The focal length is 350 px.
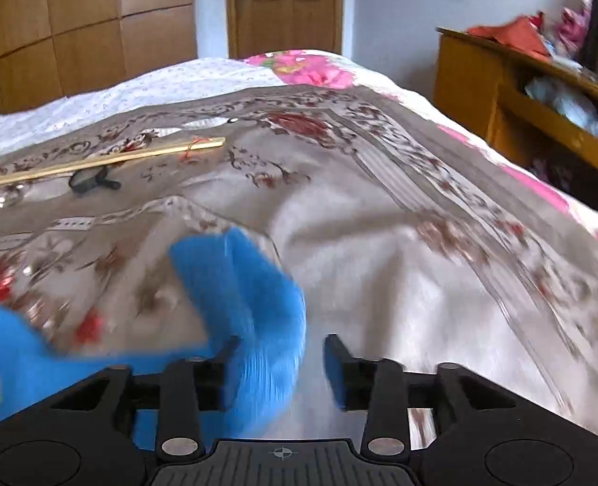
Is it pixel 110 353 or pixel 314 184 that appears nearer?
pixel 110 353

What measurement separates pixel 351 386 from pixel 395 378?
1.4 cm

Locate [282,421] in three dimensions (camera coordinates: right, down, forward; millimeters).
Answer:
(-9, 102, 184)

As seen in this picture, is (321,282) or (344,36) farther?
(344,36)

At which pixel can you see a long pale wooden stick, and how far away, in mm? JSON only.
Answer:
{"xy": [104, 159], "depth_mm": 457}

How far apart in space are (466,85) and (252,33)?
1.808m

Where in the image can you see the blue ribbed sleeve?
[249,305]

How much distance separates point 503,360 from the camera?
216mm

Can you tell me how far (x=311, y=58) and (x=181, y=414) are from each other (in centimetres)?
108.3

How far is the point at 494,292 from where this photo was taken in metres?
0.264

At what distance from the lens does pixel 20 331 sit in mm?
210

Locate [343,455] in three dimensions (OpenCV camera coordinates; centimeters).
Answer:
(0.8, 3.5, 5.1)

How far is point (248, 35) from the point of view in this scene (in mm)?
2241

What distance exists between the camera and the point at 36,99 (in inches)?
59.61

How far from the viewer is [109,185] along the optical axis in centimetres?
41.1

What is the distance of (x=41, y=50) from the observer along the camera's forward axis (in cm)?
136.2

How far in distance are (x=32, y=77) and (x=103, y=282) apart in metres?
2.053

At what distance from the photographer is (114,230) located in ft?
1.030

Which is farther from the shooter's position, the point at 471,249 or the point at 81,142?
the point at 81,142
